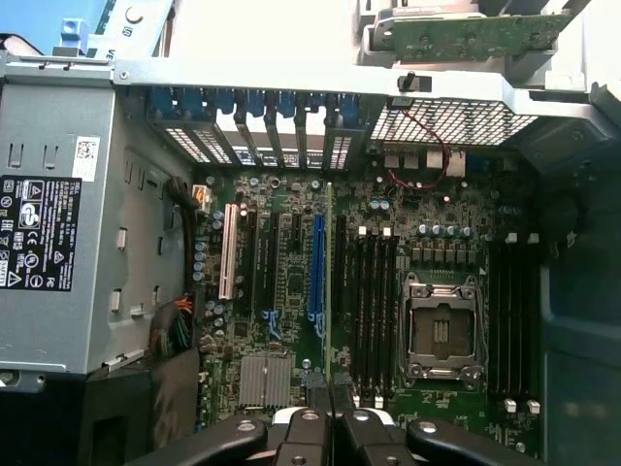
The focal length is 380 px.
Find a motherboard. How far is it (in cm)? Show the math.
Position in the image: (375, 279)
Edges: (196, 307), (537, 304)
Size in pixels = sqrt((537 - 196)^2 + (307 - 304)^2) = 341 px
True size: about 31.1 cm
Depth = focal length * true size / size in pixels = 380 * 31.1 / 341 = 34.7 cm
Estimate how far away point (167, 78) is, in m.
0.217
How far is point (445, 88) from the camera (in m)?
0.216
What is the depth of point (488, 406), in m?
0.342
